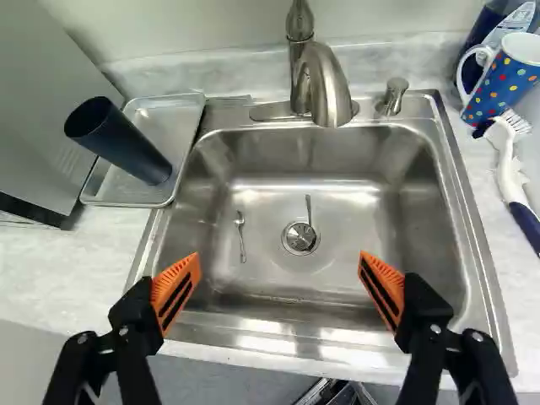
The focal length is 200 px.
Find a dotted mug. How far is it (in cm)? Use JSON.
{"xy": [499, 86], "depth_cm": 32.7}
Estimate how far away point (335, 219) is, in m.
0.588
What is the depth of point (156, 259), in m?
0.402
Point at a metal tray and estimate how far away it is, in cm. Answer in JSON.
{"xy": [167, 120], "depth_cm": 53.9}
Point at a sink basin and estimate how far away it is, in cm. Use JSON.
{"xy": [385, 185], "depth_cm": 53.7}
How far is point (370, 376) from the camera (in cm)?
28.8
